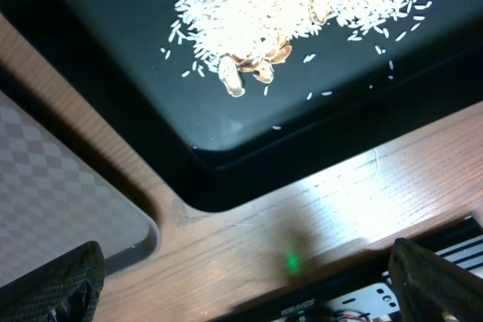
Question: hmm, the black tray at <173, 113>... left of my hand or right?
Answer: left

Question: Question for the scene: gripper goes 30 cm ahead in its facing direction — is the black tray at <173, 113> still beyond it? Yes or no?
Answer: No

